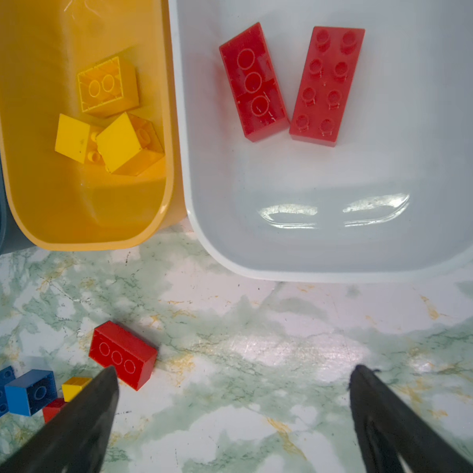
Pulling the white tub at (391,205) to centre it in the picture: is the trailing edge its right or left side?
Right
Moving sideways, through which edge could the yellow tub at (79,209) leave the frame only after the longer trip: right or left?
Right
